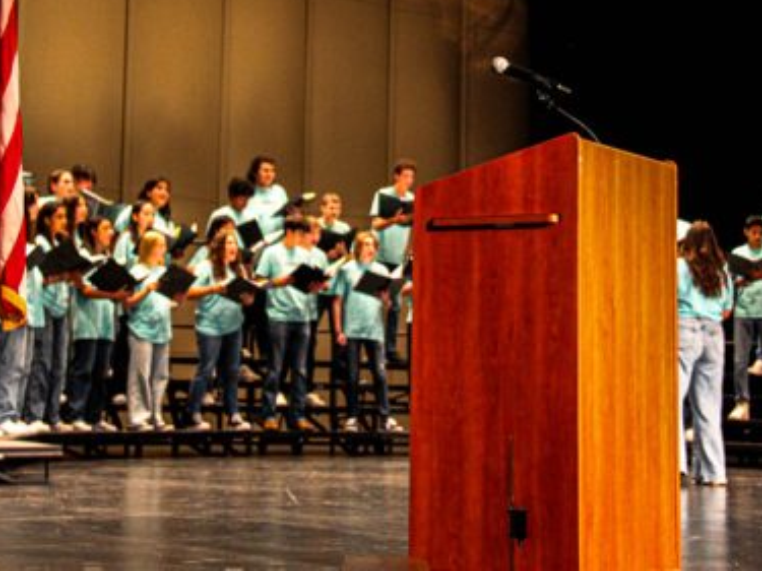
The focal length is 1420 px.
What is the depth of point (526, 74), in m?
4.438
